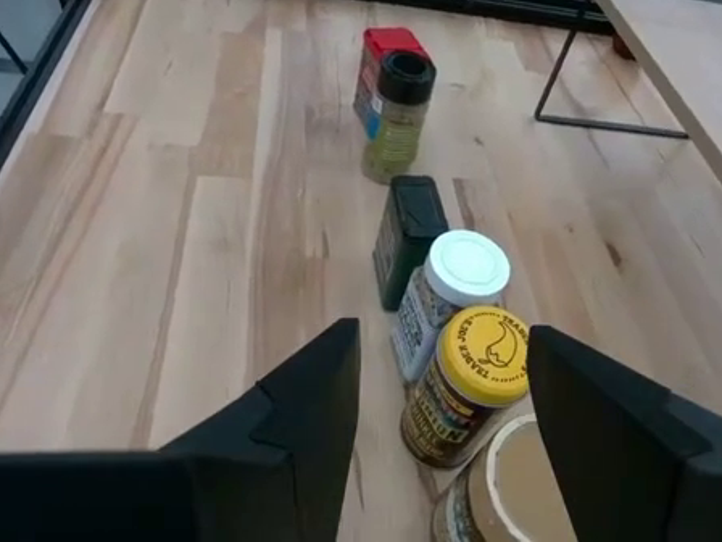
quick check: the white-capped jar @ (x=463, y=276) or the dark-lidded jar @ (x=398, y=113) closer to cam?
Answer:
white-capped jar
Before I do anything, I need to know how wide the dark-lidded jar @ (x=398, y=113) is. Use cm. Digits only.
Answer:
4.4
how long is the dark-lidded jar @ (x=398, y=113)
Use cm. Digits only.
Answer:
10.9
